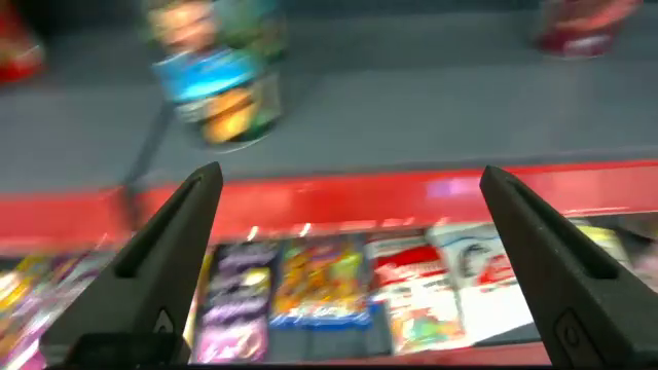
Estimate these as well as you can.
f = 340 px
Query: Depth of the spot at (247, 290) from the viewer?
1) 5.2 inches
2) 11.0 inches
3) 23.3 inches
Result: 3
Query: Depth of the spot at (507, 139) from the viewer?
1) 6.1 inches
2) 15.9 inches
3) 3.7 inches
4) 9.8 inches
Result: 4
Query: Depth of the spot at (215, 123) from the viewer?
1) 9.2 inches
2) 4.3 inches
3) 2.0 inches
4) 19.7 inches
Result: 1
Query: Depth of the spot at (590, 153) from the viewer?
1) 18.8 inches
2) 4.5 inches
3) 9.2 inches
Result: 3
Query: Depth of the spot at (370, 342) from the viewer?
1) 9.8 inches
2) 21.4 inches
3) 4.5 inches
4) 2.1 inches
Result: 2
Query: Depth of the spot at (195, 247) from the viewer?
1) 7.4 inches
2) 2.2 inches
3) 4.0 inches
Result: 3
